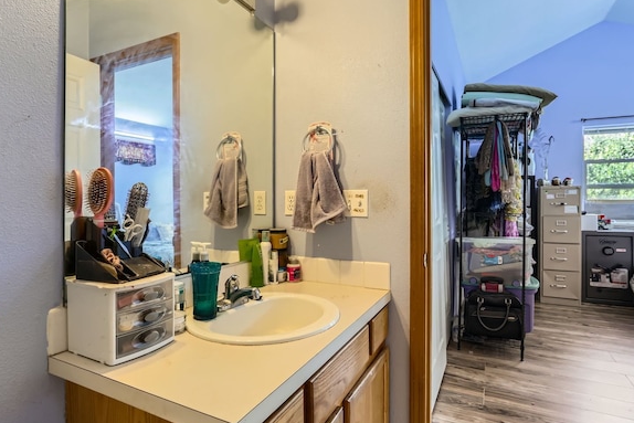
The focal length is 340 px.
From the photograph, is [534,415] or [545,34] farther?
[545,34]

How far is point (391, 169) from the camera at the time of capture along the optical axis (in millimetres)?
1340

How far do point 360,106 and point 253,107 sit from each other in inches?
18.3

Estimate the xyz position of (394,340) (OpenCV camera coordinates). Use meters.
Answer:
(0.31, 0.51, 1.36)

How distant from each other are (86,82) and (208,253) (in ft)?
2.12

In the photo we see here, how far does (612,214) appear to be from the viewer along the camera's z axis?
4.01m

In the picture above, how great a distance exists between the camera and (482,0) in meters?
2.48

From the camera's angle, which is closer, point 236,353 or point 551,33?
point 236,353

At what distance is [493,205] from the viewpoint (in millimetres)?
3016

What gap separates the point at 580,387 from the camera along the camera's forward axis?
2075 mm

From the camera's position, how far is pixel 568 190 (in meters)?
3.60

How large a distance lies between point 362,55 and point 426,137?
16.7 inches

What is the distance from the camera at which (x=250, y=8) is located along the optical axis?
1443 mm

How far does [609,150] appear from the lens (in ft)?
13.1

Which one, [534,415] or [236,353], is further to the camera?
[534,415]

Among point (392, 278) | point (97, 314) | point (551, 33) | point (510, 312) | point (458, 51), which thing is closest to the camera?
point (97, 314)

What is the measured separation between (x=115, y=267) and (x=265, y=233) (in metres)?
0.73

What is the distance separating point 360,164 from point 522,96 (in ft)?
6.53

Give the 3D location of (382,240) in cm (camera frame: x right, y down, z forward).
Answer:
(26, 11, 136)

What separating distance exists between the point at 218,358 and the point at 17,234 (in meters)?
0.50

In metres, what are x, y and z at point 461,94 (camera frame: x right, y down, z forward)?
(1.42, -1.15, 3.35)

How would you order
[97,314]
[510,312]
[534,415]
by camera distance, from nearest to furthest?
[97,314]
[534,415]
[510,312]

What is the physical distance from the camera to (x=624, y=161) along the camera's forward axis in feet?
12.9
